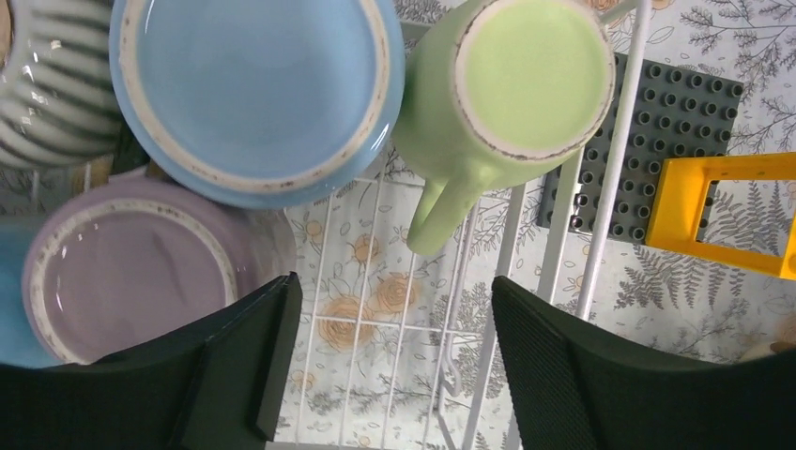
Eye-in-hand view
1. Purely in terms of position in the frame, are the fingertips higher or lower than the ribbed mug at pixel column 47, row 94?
In the frame, the fingertips appear lower than the ribbed mug at pixel column 47, row 94.
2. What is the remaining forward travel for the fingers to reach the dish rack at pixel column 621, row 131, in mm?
37 millimeters.
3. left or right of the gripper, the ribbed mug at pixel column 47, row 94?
From what I can see, left.
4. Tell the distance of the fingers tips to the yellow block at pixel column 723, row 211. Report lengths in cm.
Around 29.8 centimeters to the yellow block at pixel column 723, row 211.
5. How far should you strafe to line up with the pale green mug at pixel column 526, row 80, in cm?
It comes to 4.3 centimeters to the right.
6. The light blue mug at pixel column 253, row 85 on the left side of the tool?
Yes.
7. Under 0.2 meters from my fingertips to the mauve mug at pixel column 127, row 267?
Yes.
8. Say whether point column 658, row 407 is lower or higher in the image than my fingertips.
Point column 658, row 407 is lower in the image.
